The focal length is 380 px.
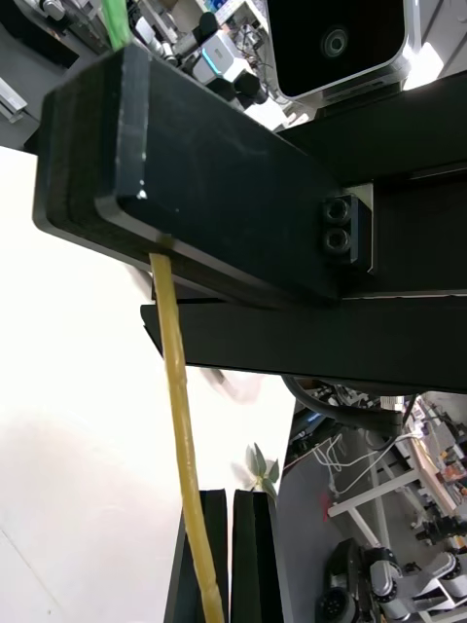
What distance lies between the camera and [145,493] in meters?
0.424

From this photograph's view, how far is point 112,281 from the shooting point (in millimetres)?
619

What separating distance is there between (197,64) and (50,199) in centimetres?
231.6

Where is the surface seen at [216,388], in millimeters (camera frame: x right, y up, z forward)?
(-27, -142, 703)

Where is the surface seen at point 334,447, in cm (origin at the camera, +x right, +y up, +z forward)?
(90.4, -119.3, 334.5)

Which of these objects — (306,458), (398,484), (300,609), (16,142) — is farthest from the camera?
(306,458)

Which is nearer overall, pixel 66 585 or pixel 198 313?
pixel 198 313

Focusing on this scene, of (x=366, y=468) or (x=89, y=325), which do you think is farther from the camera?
(x=366, y=468)

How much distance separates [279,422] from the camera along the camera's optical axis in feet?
2.817

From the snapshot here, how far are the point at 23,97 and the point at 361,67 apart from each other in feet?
9.747

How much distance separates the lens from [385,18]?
0.354 feet

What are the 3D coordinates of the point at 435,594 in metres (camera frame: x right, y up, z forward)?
(1.011, -1.403, 1.872)

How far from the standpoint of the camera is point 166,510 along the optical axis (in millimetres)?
436

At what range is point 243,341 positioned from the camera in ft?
0.338

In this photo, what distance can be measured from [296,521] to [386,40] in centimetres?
244.2

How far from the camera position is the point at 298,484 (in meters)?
2.443

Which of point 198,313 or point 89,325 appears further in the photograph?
point 89,325

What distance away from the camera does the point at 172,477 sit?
47.5 cm

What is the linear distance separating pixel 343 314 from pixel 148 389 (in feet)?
1.583

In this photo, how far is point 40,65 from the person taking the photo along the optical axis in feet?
9.685

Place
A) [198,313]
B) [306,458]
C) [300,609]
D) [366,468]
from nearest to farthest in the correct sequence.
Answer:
[198,313] < [300,609] < [306,458] < [366,468]

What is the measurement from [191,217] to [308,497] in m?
2.740

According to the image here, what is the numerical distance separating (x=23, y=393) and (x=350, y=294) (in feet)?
1.223
